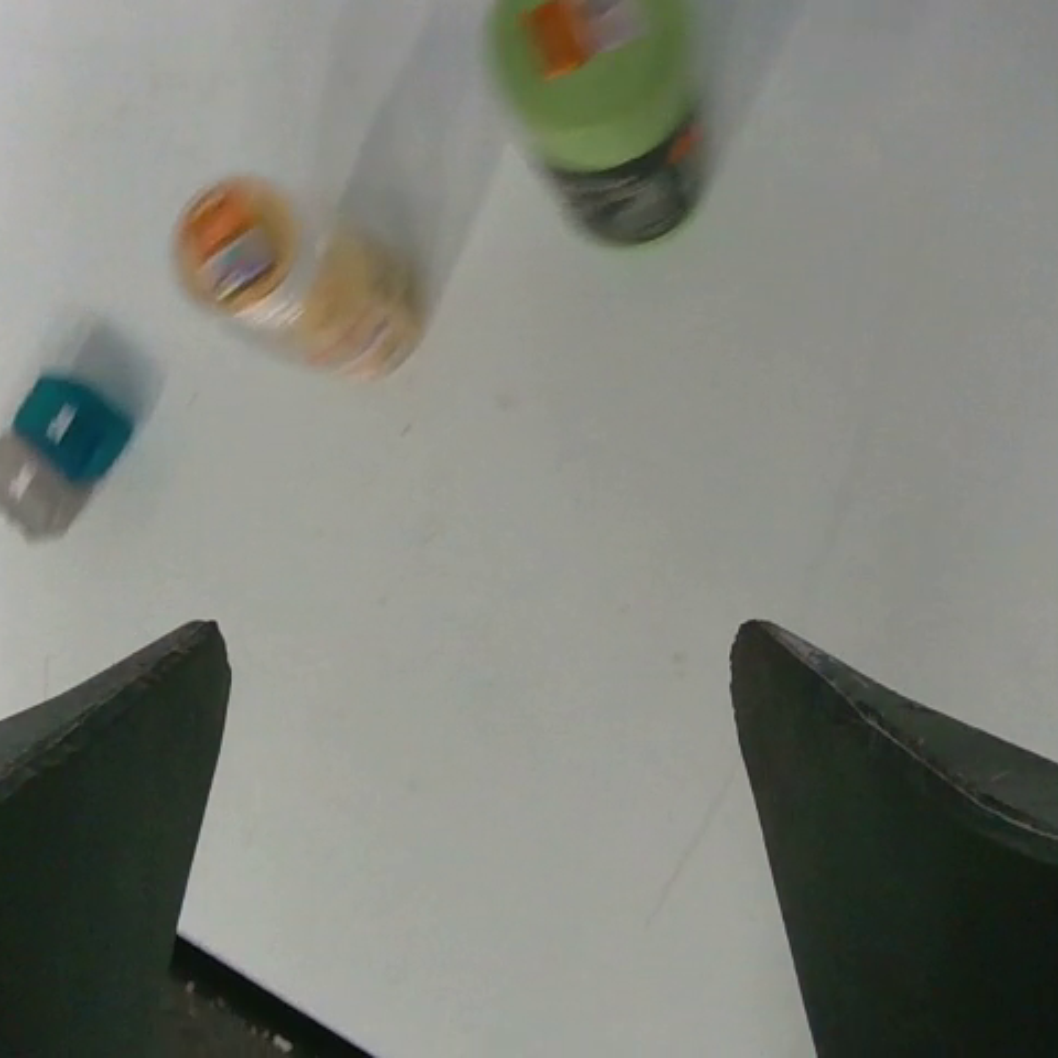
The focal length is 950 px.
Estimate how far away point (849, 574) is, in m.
0.308
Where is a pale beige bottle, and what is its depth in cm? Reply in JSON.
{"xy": [300, 281], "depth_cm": 26.3}
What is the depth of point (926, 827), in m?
0.084
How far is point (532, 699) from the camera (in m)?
0.337
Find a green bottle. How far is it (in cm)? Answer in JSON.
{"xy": [587, 56], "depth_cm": 22.3}
